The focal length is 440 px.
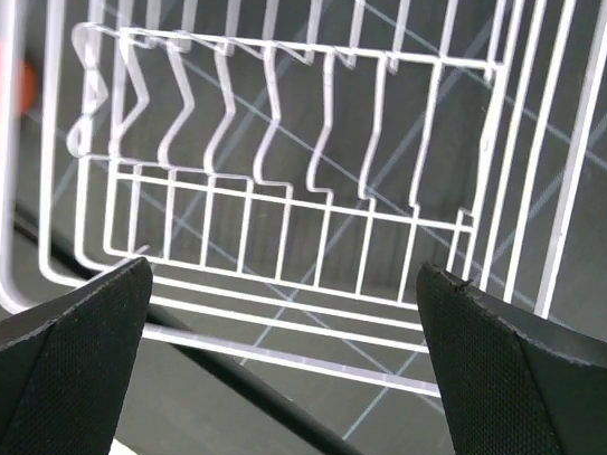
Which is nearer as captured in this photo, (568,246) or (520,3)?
(520,3)

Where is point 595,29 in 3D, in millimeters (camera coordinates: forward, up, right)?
(300, 136, 200)

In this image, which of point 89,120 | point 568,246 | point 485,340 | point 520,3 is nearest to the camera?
point 485,340

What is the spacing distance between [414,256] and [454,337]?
0.222 metres

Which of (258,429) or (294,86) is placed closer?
(294,86)

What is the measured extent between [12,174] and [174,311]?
185 millimetres

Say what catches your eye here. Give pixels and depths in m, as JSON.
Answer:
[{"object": "tines", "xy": [85, 204], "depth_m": 0.364}]

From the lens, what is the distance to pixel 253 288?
0.356 m

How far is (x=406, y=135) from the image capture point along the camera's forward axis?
325 millimetres

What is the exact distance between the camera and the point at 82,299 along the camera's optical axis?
0.343ft

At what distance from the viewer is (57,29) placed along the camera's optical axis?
34.5 cm

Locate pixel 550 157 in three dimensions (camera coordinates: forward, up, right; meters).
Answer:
(0.315, 0.050, 0.177)

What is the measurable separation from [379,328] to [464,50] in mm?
216

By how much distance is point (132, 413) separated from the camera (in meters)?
0.381

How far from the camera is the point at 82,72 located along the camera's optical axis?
1.142 feet

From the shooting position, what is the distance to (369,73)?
322 millimetres

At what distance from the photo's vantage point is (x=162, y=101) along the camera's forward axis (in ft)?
1.127
